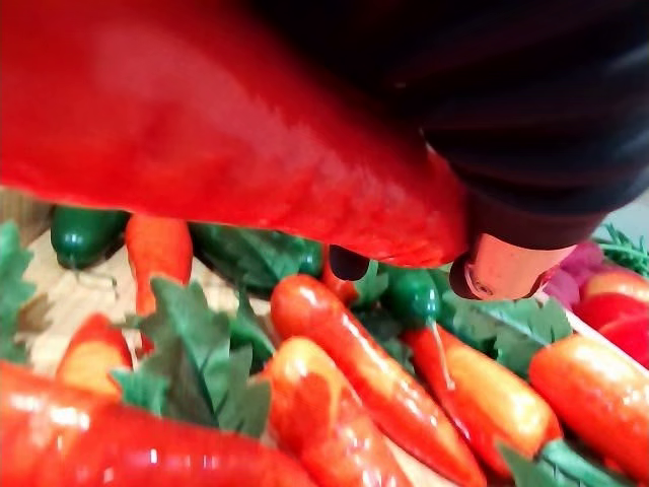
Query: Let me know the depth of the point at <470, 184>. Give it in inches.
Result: 2.9 inches
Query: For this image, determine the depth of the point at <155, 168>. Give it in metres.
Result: 0.049 metres
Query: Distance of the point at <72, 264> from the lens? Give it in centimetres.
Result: 20.3 centimetres
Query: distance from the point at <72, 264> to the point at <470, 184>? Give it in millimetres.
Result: 243 millimetres
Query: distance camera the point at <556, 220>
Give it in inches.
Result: 2.7 inches
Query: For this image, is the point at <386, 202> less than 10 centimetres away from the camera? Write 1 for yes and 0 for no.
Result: 1
